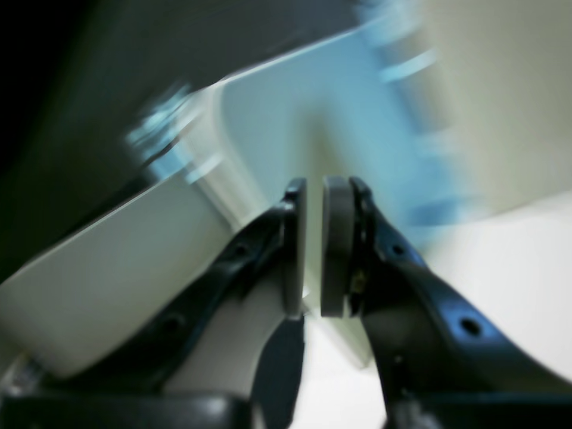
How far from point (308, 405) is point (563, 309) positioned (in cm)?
41.4

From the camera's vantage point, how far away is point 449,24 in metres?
0.476

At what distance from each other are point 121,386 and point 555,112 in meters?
0.641

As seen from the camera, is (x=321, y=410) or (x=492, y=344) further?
(x=321, y=410)

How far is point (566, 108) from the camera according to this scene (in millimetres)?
454

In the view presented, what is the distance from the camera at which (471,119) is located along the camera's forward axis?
1.723ft

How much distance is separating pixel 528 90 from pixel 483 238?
0.893ft

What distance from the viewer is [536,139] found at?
1.618 feet

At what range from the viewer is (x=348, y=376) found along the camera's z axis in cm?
53.2

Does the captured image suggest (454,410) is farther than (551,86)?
No

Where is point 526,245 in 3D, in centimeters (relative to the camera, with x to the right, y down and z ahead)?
(40.2, 5.1, 49.2)

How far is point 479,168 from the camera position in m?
0.556

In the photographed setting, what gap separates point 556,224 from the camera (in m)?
0.481

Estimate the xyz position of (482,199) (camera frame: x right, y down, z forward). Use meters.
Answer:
(0.380, -0.030, 0.583)

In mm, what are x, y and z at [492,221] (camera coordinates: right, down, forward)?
(419, 15, 609)

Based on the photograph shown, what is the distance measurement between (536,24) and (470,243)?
380 mm

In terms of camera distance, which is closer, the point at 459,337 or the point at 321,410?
the point at 459,337

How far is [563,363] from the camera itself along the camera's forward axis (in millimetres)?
312

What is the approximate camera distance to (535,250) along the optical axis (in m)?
0.468

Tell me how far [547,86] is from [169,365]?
62.4 centimetres

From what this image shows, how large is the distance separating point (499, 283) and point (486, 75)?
334 millimetres
